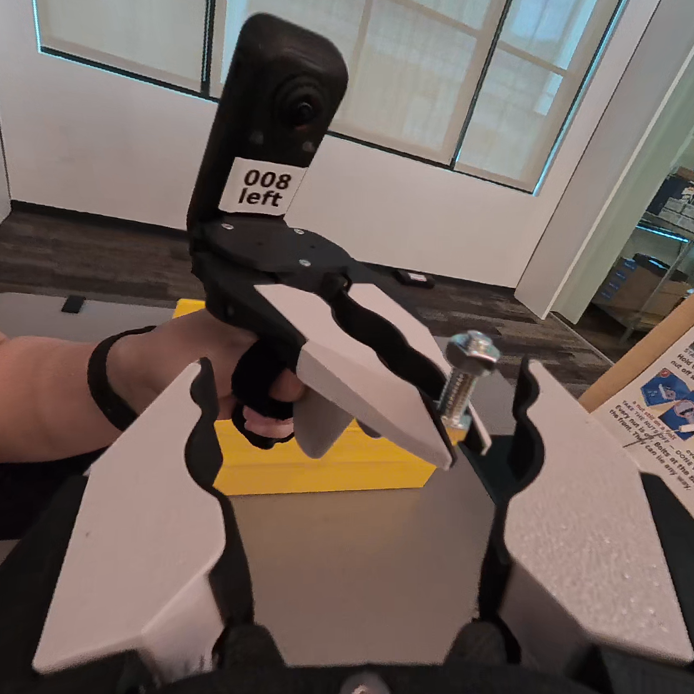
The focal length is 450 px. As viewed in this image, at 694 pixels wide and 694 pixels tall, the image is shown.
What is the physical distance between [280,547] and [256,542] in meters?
0.02

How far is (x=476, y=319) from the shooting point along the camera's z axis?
3.01m

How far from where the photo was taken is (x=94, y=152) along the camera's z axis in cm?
248.0

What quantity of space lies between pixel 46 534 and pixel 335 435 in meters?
0.11

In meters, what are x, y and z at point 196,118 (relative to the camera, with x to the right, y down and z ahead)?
(-0.764, -1.158, 2.509)

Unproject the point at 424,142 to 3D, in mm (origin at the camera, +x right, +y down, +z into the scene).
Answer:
(513, -1266, 2967)

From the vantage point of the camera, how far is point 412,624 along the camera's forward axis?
357 mm

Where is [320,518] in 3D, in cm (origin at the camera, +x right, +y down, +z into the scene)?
(-2.5, 17.3, 43.1)

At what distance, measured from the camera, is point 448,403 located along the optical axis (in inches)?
5.92

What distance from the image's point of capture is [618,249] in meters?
3.23

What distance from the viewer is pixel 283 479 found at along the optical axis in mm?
421

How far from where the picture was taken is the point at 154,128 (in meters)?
2.49

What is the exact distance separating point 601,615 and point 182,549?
0.06m

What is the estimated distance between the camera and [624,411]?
1.295ft

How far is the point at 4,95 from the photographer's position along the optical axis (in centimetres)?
228.1

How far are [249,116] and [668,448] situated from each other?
392mm

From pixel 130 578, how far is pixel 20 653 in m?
0.01
